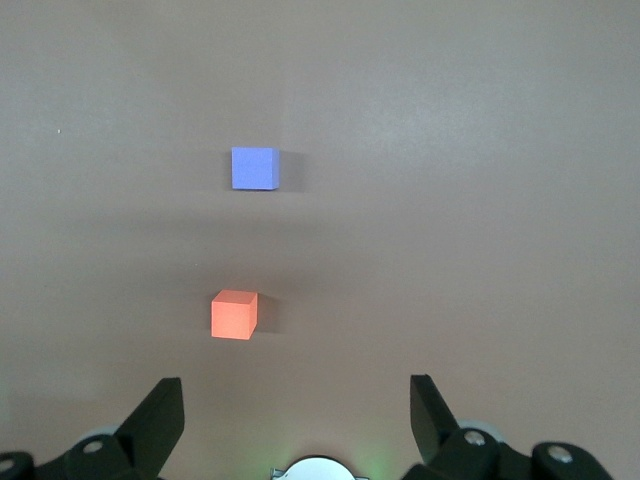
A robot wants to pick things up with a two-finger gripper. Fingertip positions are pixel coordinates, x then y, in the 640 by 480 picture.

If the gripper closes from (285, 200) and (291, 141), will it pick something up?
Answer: No

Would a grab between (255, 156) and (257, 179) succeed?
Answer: No

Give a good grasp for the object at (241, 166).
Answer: [[254, 142], [258, 192]]

